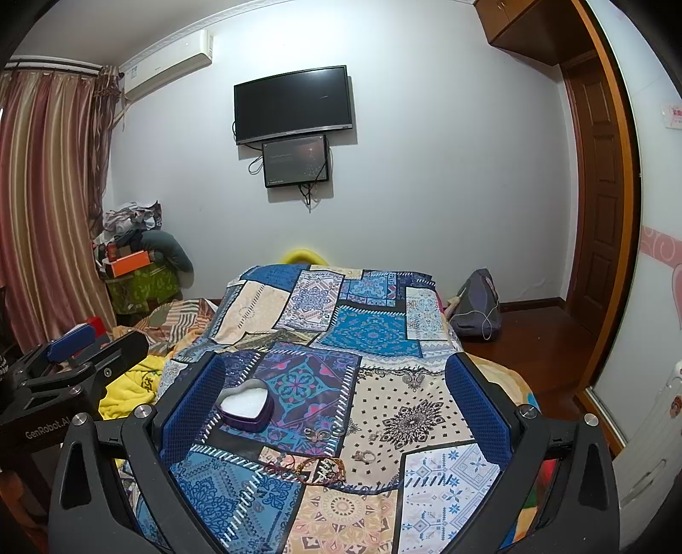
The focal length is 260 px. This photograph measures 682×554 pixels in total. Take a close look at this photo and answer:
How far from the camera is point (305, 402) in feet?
1.380

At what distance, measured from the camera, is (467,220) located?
1.511 metres

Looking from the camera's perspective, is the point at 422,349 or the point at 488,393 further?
the point at 422,349

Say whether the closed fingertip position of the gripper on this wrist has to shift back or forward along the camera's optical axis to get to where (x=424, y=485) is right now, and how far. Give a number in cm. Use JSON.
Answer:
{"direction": "forward", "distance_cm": 10.2}

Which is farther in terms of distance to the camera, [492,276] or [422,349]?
[492,276]

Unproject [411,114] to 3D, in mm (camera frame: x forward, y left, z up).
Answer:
(1322, -482, 1022)

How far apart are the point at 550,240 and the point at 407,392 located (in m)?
1.899

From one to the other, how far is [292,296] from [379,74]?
1444 mm

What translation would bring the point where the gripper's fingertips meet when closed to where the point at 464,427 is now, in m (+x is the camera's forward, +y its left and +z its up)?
(0.160, -0.180, -0.164)

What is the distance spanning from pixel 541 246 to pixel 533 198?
37.1 cm

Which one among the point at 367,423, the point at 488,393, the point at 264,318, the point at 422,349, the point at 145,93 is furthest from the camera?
the point at 145,93

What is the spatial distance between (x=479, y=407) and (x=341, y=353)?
48.6cm

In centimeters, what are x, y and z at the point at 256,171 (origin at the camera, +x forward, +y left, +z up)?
(153.8, 48.7, 70.7)

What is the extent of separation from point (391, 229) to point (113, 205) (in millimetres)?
2362

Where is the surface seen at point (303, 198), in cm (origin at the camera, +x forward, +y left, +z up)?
(157.7, 18.3, 51.9)

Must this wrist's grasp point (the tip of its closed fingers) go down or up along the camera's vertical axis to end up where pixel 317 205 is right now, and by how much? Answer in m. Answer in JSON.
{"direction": "up", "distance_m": 0.509}

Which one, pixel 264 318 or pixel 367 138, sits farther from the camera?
pixel 367 138

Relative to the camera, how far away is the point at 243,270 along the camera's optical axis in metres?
1.782

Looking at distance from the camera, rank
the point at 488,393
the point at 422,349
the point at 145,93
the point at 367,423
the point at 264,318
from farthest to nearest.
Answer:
the point at 145,93 > the point at 264,318 > the point at 422,349 > the point at 367,423 > the point at 488,393

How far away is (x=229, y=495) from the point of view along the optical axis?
0.773 feet

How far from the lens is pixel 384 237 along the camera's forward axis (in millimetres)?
1615

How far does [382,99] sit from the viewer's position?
130.8 cm

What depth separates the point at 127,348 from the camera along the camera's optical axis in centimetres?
11.2

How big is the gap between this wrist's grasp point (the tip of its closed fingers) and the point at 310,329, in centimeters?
64.9

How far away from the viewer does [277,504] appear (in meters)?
0.231

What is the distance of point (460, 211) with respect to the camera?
4.911 ft

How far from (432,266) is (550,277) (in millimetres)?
1077
